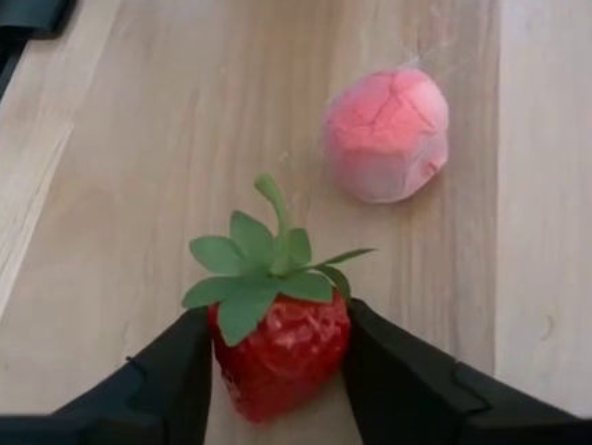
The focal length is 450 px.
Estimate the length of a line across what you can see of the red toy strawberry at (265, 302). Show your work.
Physical size ≈ 3.9 cm
Edges: (190, 246), (340, 358)
Apparent size = √((340 - 190)² + (358 - 246)²) = 187 px
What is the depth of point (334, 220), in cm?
10.1
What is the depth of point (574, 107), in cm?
9.4
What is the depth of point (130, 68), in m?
0.132
